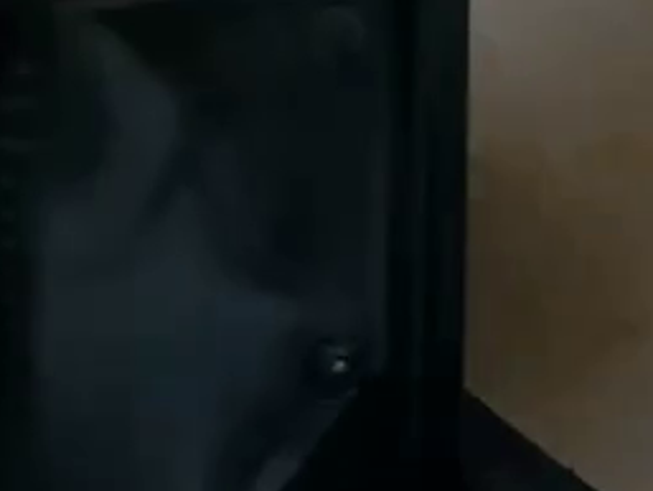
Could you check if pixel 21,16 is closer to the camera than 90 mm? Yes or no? No.
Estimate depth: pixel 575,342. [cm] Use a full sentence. Along the camera's viewing axis, pixel 575,342 is 19.6 cm out.
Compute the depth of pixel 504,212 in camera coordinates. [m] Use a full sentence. The camera sees pixel 504,212 at a depth of 0.205 m.
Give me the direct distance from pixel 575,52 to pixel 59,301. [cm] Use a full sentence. Measured point to point, pixel 575,52 and pixel 59,301 are 13.3 cm apart.
